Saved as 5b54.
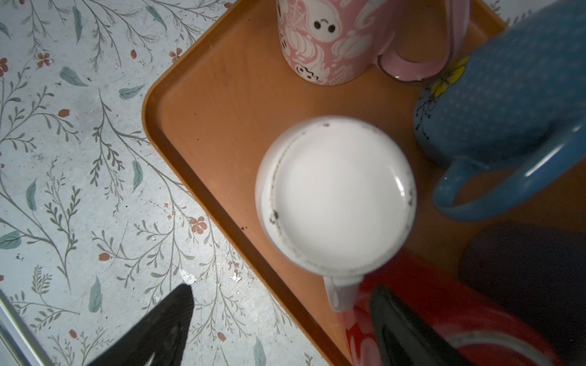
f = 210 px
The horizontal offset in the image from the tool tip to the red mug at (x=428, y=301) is 7 cm right.
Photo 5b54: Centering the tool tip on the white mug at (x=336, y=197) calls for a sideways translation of 2 cm right.
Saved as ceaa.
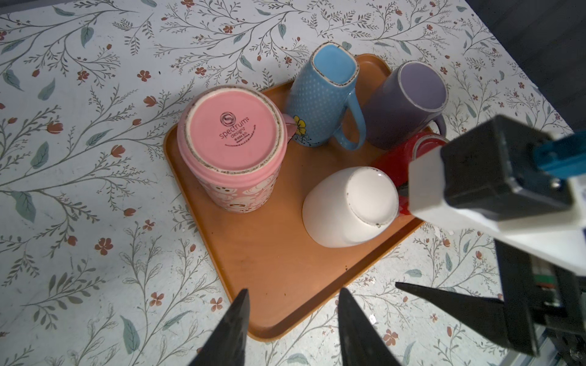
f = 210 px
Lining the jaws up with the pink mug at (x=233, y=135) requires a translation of 5 cm left and 5 cm up.
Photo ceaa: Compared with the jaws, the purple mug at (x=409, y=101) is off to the right.
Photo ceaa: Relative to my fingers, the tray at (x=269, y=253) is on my left.
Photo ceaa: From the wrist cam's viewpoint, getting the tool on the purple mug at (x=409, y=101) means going up.
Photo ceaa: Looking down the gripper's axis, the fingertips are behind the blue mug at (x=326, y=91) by 17 cm.
